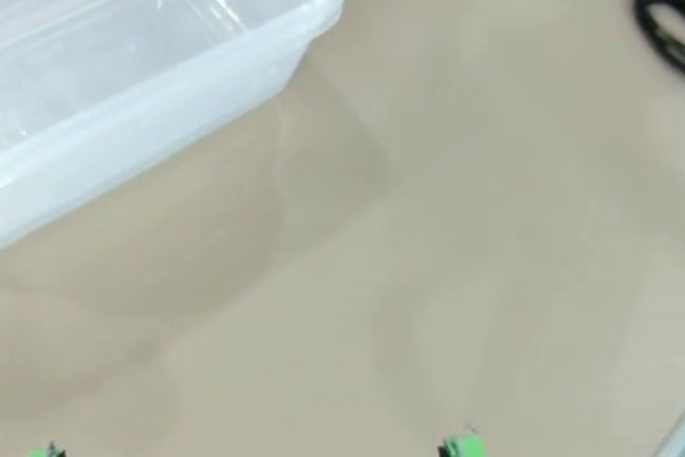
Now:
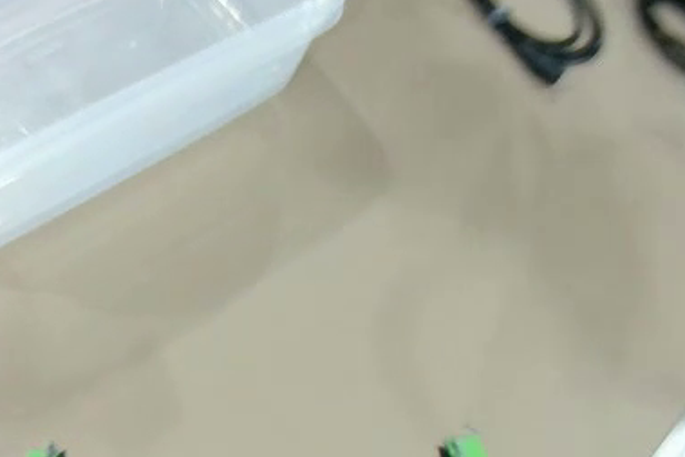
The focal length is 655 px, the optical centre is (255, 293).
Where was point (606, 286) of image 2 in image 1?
[605, 287]
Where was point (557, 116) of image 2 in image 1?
[556, 119]
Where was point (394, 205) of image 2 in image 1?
[393, 206]
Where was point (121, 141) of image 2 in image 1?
[121, 143]
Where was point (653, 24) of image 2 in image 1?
[651, 25]
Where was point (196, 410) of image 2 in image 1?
[195, 412]
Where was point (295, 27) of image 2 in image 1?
[294, 29]
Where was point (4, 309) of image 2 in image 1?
[4, 311]
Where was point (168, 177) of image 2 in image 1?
[168, 179]
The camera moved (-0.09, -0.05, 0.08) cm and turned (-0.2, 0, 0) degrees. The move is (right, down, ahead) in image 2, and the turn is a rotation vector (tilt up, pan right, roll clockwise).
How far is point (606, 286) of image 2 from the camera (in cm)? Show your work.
In image 1: (605, 287)
Lens distortion: too large to triangulate
Estimated depth ≈ 45.8 cm
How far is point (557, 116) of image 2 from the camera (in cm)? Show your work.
In image 1: (556, 119)
Lens distortion: too large to triangulate
Estimated depth ≈ 50.6 cm
